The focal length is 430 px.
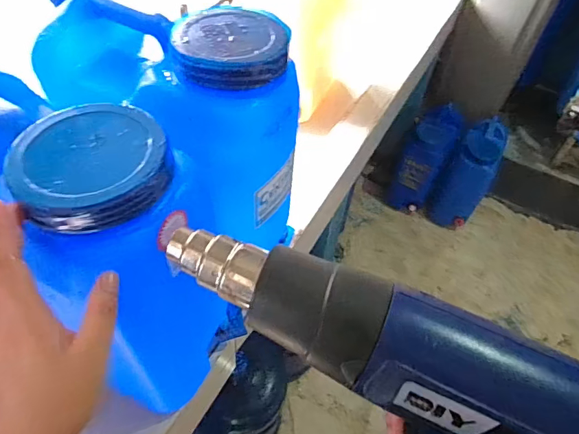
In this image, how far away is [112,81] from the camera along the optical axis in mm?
527

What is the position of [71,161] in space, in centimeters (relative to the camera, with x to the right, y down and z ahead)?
(-16.8, -4.3, 33.3)

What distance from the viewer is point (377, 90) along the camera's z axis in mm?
1123

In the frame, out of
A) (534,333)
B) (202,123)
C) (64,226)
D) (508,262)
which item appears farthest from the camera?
(508,262)

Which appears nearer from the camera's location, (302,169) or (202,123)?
(202,123)

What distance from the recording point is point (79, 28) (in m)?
0.504

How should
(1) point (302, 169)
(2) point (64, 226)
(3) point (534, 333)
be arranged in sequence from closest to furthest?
1. (2) point (64, 226)
2. (1) point (302, 169)
3. (3) point (534, 333)

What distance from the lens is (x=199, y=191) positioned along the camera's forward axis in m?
0.503

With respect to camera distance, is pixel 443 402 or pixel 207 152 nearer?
pixel 443 402

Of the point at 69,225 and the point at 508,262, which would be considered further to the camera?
the point at 508,262

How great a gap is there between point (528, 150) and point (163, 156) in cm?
198.3

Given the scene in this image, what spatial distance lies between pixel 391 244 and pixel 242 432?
103.2 cm

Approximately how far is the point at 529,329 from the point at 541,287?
0.720ft

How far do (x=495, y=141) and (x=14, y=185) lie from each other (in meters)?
1.627

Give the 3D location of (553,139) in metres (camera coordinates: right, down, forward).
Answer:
(1.103, -0.326, 1.811)

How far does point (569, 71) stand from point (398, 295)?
1.888 meters

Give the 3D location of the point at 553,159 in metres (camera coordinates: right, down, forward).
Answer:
(1.119, -0.244, 1.838)

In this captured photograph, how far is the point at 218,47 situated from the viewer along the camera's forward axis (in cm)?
43.4

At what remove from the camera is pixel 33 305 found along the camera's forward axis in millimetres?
267

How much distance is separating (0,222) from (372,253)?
1.625 metres

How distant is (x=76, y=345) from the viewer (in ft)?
0.870

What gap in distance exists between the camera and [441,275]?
1.780 metres

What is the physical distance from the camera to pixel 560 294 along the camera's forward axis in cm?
167.9
